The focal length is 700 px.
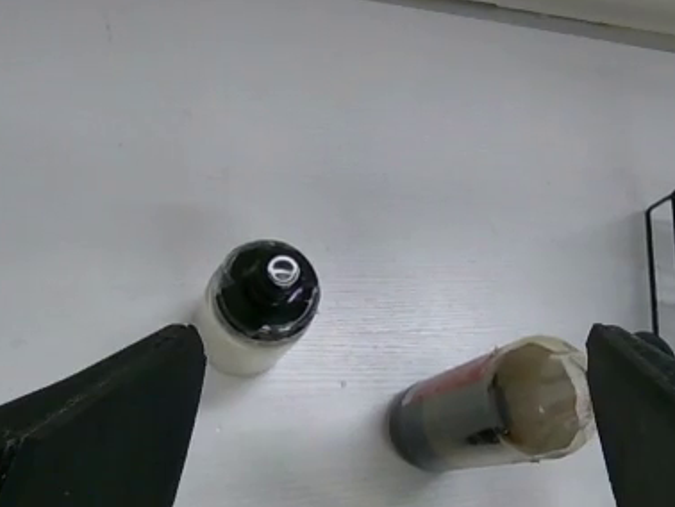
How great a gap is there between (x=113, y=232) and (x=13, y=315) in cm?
7.9

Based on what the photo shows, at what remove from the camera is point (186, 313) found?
0.483 metres

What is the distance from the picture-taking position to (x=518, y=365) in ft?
1.154

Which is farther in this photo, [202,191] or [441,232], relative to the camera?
[441,232]

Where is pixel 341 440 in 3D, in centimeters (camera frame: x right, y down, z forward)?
(0.4, 12.8, 48.2)

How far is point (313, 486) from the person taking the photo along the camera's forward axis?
18.38 inches

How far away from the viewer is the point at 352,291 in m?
0.520

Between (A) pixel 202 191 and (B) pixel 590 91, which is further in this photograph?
(B) pixel 590 91

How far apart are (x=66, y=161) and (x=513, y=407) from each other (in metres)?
0.340

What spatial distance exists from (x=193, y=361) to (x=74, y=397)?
0.044 meters

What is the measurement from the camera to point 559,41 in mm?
662

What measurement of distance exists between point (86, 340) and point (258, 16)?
287mm

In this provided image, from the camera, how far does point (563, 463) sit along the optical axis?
0.519 meters

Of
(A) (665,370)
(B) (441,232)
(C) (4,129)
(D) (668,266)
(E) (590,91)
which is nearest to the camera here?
(A) (665,370)

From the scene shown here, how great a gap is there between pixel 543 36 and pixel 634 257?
232 mm

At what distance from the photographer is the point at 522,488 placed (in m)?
0.504

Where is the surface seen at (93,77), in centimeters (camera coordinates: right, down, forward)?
(-17.2, -12.5, 52.2)

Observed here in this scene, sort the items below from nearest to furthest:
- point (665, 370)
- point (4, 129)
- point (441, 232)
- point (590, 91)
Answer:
point (665, 370) → point (4, 129) → point (441, 232) → point (590, 91)

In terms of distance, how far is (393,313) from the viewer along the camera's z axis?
52.2 centimetres

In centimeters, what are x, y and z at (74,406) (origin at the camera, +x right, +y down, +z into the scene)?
(-3.6, 2.1, 10.2)

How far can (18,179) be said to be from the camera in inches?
19.04

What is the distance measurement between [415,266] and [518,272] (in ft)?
0.301

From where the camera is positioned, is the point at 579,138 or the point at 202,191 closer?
the point at 202,191
